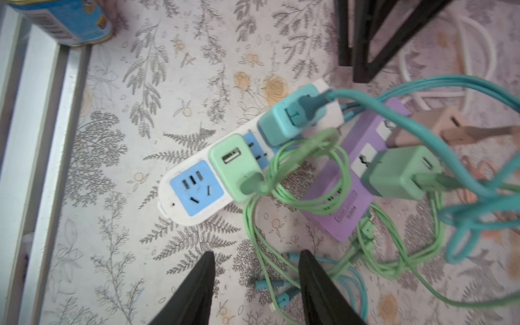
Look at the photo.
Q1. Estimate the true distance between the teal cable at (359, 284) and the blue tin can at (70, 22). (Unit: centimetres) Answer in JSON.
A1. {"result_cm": 36.5}

